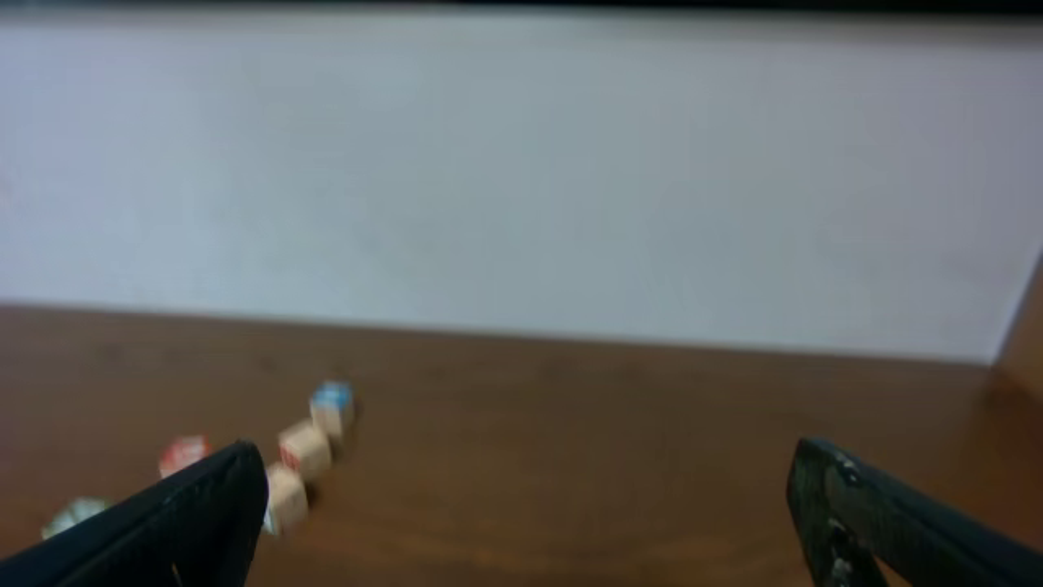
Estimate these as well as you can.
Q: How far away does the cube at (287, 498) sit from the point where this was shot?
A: approx. 39 centimetres
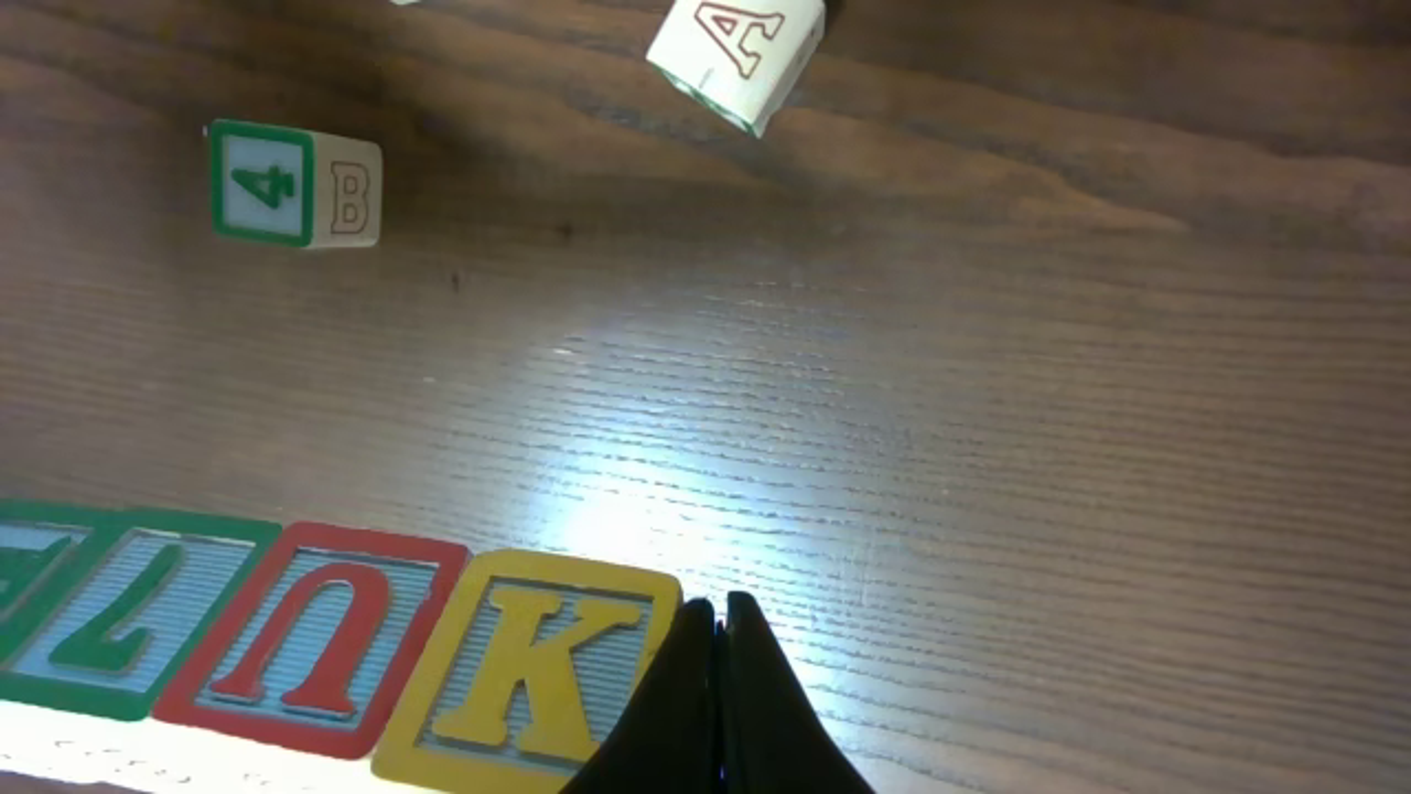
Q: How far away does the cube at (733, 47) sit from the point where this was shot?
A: approx. 16 centimetres
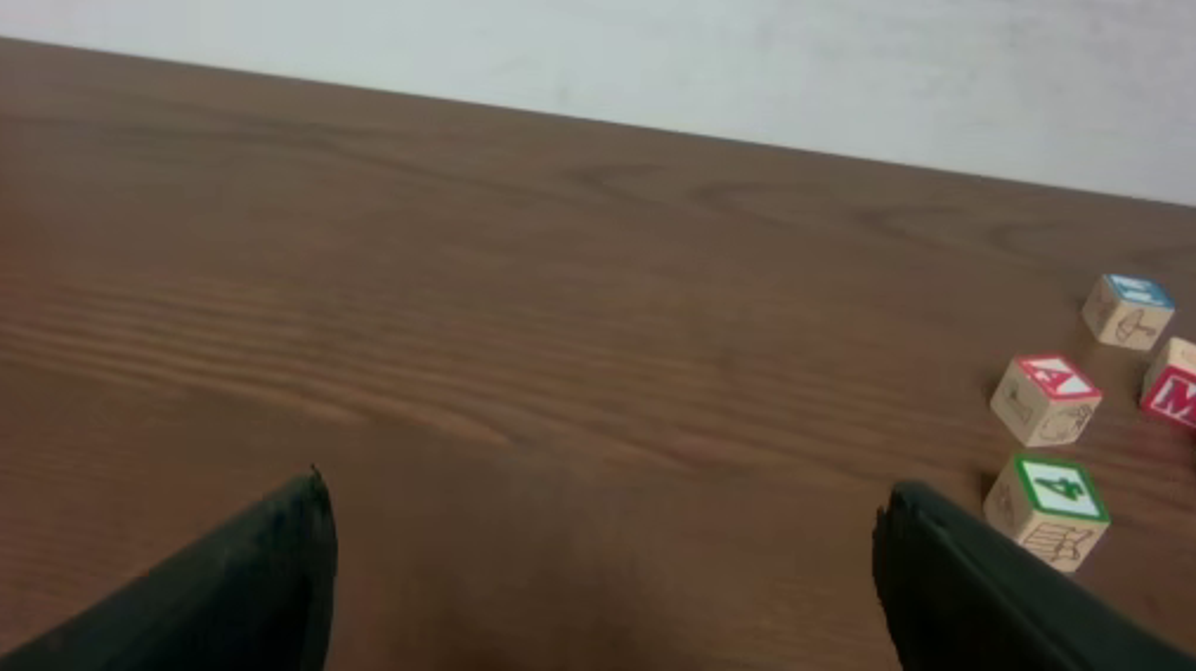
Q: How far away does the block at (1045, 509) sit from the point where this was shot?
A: approx. 28 centimetres
